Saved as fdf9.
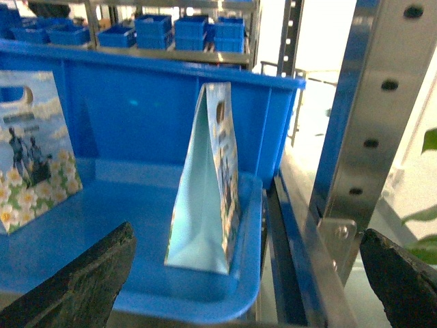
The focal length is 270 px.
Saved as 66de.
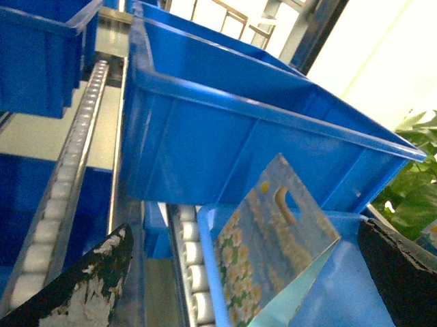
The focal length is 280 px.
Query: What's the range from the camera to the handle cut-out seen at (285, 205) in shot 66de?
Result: ~25.8 cm
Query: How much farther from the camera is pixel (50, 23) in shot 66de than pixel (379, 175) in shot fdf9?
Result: 13.1 cm
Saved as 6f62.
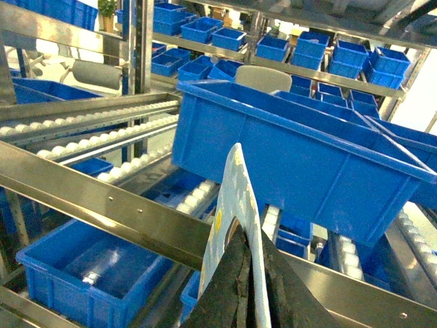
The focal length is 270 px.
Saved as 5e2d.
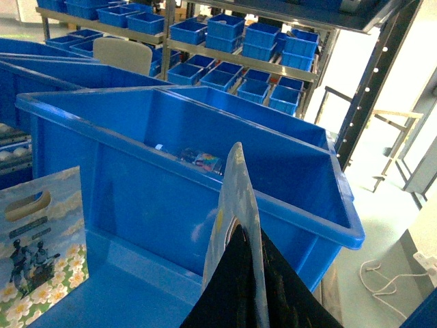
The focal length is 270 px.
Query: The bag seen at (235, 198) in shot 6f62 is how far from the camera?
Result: ~12.3 cm
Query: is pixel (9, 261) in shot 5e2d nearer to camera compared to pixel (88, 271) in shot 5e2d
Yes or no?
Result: Yes
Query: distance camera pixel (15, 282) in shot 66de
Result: ~26.3 cm
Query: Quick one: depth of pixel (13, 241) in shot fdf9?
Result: ~27.5 cm
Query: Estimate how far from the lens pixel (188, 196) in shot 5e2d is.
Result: ~32.7 cm
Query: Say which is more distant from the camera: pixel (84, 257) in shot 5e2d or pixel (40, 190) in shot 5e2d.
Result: Pixel (84, 257) in shot 5e2d
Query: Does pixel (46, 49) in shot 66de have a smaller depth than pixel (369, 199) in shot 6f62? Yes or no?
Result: Yes
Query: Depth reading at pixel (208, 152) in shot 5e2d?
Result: ~68.7 cm
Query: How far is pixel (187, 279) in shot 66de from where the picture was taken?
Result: ~32.0 cm
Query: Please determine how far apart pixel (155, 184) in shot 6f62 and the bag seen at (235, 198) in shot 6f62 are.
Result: ~49.3 cm
